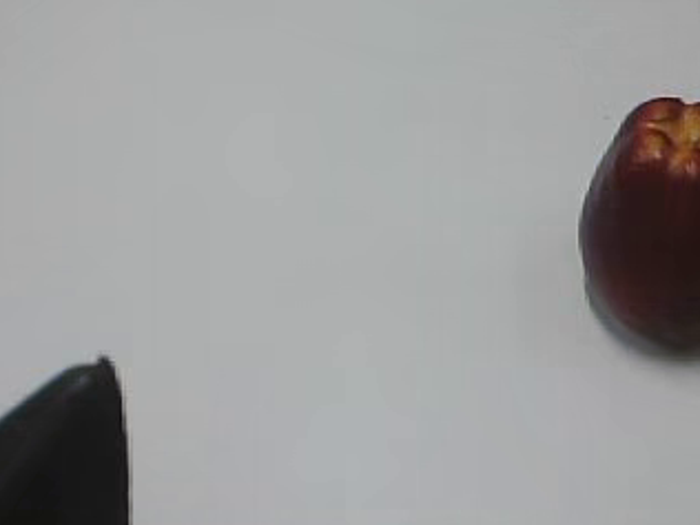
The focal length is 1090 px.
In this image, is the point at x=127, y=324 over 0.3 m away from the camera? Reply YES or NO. YES.
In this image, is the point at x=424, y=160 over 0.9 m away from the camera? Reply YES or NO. NO.
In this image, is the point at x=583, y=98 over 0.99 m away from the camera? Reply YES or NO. NO.
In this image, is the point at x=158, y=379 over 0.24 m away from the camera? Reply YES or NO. YES.
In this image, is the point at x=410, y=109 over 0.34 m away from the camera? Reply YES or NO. YES.
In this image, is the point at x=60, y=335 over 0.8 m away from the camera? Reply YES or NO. NO.
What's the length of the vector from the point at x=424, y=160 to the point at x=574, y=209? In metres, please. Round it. Around 0.07 m.
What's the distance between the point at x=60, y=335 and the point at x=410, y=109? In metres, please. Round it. Around 0.18 m.
